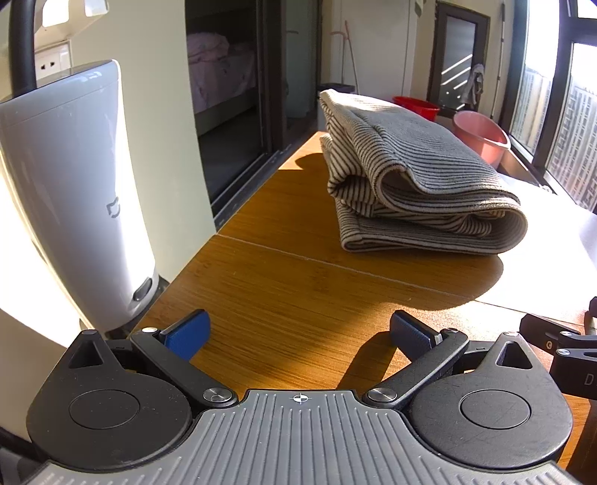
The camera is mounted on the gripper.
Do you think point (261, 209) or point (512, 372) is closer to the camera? Point (512, 372).
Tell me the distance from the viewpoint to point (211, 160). Approx. 1.447 meters.
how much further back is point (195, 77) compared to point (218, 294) Approx. 1.207 meters.
